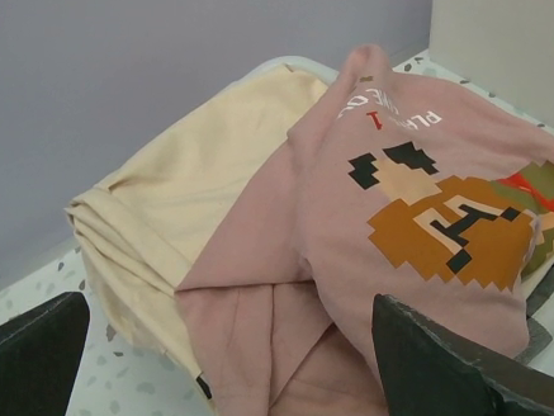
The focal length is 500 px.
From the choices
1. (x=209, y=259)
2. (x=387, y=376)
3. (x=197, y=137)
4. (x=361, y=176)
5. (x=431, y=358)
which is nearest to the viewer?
(x=431, y=358)

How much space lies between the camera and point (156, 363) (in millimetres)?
439

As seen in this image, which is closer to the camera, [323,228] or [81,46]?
[323,228]

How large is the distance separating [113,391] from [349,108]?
1.045 feet

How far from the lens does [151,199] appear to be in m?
0.377

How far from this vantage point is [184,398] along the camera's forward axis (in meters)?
0.416

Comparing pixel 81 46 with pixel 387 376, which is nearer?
pixel 387 376

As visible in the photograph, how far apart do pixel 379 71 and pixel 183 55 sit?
21.3 cm

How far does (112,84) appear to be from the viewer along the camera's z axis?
46.8 centimetres

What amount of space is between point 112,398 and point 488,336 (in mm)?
328

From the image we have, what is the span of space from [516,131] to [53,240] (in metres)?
0.470

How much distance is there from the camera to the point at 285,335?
0.902 feet

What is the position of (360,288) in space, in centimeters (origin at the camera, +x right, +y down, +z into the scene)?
(4.0, 3.9, 24.1)

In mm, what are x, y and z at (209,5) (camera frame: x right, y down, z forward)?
(-64, -190, 467)

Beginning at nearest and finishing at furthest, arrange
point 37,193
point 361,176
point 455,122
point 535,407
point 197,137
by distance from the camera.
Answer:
point 535,407
point 361,176
point 455,122
point 197,137
point 37,193

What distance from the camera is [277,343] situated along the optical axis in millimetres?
275

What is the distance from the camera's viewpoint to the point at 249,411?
248 mm

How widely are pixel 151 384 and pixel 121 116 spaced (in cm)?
26.3

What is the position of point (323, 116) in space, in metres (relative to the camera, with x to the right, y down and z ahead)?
(0.034, -0.066, 0.361)

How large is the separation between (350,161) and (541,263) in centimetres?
13.5

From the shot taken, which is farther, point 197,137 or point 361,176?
point 197,137

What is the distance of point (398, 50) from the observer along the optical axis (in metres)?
0.629

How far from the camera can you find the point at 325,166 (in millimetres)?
280
